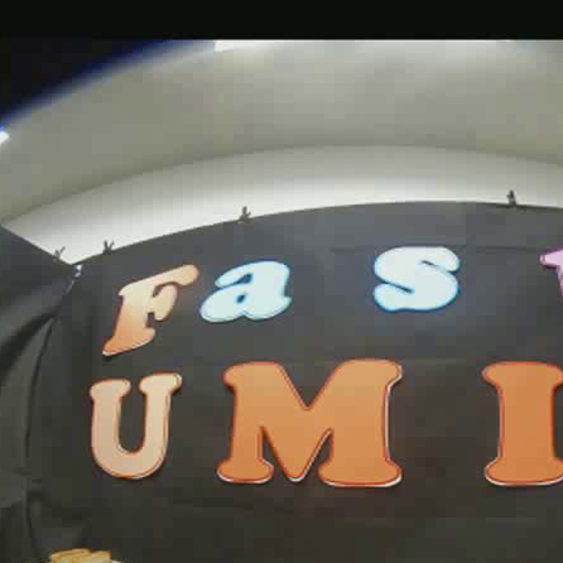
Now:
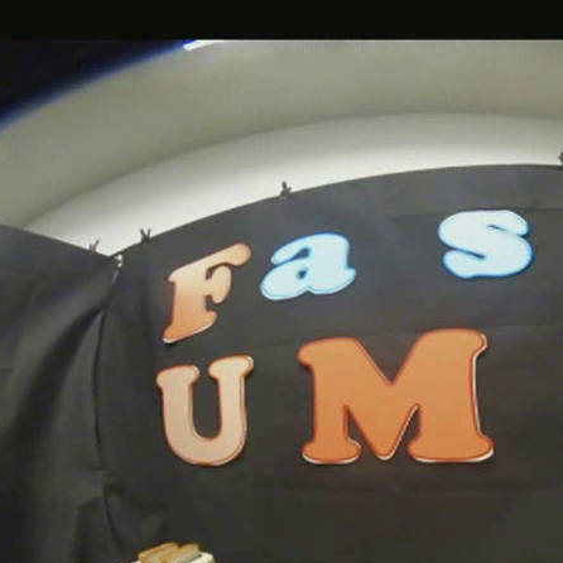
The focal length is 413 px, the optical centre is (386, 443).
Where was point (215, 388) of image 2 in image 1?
[143, 403]
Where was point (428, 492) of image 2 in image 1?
[335, 515]
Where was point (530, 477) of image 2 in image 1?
[436, 504]
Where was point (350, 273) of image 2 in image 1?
[285, 300]
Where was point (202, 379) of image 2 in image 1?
[132, 393]
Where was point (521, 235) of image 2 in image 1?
[451, 271]
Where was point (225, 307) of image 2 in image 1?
[164, 325]
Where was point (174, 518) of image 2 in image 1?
[91, 528]
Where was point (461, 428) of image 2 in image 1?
[371, 454]
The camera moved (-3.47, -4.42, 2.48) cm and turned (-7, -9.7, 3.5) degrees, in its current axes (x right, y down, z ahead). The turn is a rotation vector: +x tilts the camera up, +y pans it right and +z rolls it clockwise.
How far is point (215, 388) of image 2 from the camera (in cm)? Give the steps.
Match in image 1: (143, 403)
Lens distortion: too large to triangulate
Depth by eye: about 91.6 cm
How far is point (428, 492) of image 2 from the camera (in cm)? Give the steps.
Match in image 1: (335, 515)
Lens distortion: too large to triangulate
Depth by eye: about 78.1 cm
